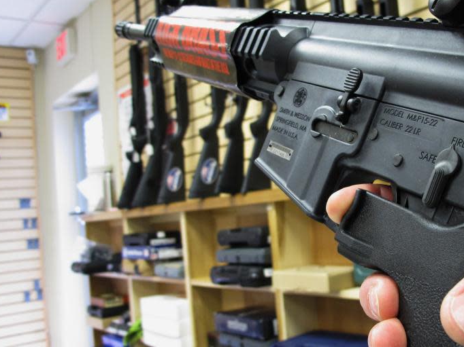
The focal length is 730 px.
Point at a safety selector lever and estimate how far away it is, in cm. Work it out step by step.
Position in the image: (440, 176)
Opposite edges: (426, 206), (453, 146)
Size in the image = √((453 − 426)² + (206 − 146)²) = 66 px
Real size ≈ 2.7 cm
Distance = focal length × real size / size in the image = 730 × 2.7 / 66 = 29.9 cm
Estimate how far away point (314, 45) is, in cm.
33.9
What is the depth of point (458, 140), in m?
0.30
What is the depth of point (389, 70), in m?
0.32
